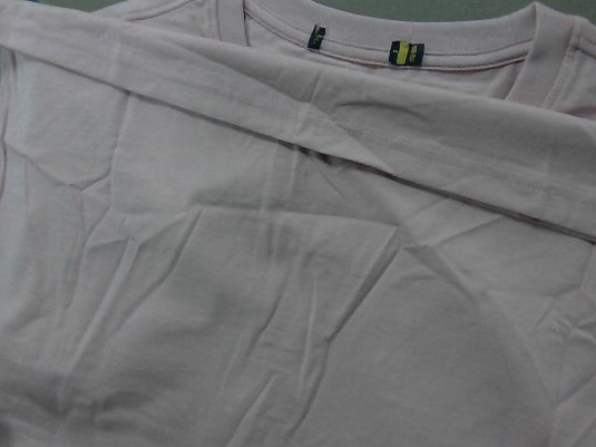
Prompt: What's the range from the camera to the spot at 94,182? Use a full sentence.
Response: The depth of the spot at 94,182 is 33.2 cm.

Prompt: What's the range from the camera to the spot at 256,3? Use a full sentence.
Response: The depth of the spot at 256,3 is 29.1 cm.

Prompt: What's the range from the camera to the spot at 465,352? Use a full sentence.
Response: The depth of the spot at 465,352 is 25.9 cm.

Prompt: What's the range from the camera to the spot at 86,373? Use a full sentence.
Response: The depth of the spot at 86,373 is 33.7 cm.

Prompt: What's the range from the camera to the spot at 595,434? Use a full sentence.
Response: The depth of the spot at 595,434 is 24.0 cm.

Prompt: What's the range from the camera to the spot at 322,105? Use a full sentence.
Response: The depth of the spot at 322,105 is 27.9 cm.

